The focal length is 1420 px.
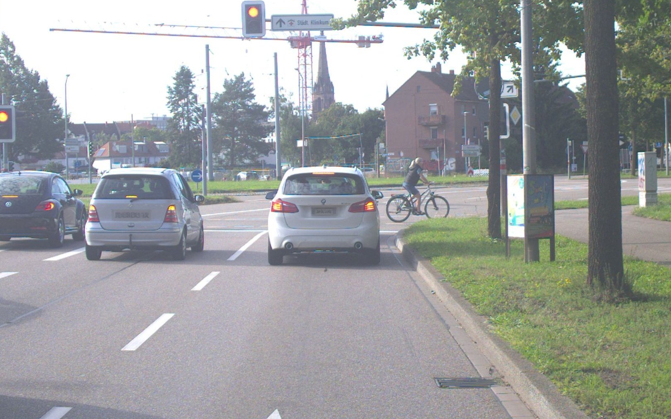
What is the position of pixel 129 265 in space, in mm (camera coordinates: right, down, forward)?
(-3315, 891, 22804)

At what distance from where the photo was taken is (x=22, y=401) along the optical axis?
373 inches

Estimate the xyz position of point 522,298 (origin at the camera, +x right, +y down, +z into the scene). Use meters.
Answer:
(1.98, 0.94, 14.99)

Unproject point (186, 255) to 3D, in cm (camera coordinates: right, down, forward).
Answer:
(-247, 75, 2345)

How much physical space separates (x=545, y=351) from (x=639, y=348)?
76cm

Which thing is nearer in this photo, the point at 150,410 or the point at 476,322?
the point at 150,410

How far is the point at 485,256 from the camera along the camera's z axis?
21163mm

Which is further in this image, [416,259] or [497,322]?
[416,259]

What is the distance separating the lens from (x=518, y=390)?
33.3 ft

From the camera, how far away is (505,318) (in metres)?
13.4

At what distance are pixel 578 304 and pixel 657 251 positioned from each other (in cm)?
840

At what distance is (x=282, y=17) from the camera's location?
3900 cm

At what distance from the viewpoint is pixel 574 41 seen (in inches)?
892

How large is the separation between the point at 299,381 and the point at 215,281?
29.5 ft

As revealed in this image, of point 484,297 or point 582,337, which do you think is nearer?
point 582,337

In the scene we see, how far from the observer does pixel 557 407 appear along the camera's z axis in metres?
8.59

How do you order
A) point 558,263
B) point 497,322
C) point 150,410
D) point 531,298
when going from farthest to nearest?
point 558,263, point 531,298, point 497,322, point 150,410

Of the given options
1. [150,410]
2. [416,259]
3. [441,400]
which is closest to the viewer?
[150,410]

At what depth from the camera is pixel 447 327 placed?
14079 mm

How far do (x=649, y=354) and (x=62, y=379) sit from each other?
4415 mm

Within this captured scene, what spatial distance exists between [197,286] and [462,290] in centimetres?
391

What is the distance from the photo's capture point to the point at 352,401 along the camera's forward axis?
9.59 m

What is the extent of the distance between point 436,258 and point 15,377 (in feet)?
38.6
